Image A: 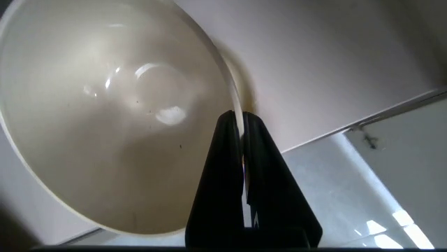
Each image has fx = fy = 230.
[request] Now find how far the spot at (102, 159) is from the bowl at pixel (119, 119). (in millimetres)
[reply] About 36 mm.
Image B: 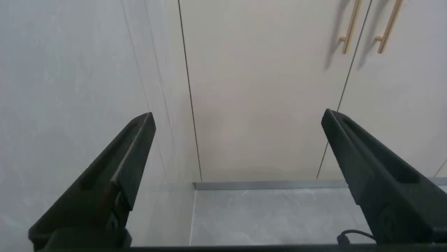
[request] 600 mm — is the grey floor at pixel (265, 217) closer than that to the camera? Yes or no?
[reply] No.
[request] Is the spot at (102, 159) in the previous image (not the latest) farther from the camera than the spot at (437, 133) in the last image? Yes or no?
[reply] No.
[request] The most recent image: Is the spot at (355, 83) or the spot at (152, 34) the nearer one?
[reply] The spot at (152, 34).
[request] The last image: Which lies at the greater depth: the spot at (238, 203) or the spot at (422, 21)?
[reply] The spot at (238, 203).
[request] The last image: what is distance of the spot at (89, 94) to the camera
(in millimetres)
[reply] About 193 mm.
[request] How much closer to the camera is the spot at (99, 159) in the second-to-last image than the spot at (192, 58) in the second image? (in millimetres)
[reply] 285 mm.
